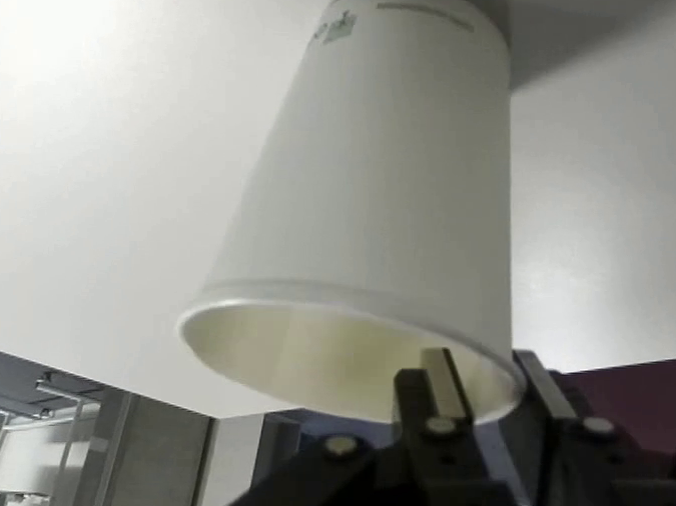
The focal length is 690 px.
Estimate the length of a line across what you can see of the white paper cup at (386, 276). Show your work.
Physical size ≈ 11.0 cm
Endpoints: (323, 412), (500, 34)
Size in pixels = sqrt((500 - 323)^2 + (412 - 34)^2) = 417 px
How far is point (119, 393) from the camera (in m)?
3.679
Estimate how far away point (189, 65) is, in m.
0.206
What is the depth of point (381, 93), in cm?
15.0
